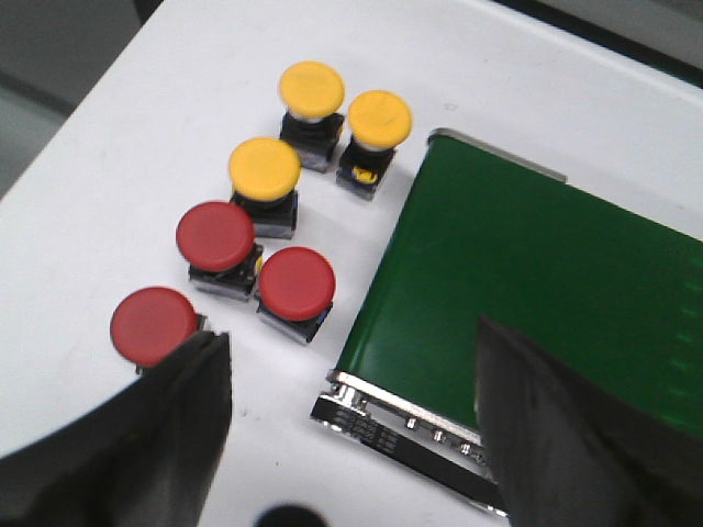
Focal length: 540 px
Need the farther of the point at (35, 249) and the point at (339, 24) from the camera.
the point at (339, 24)
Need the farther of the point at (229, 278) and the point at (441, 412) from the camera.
the point at (229, 278)
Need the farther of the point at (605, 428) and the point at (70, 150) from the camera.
the point at (70, 150)
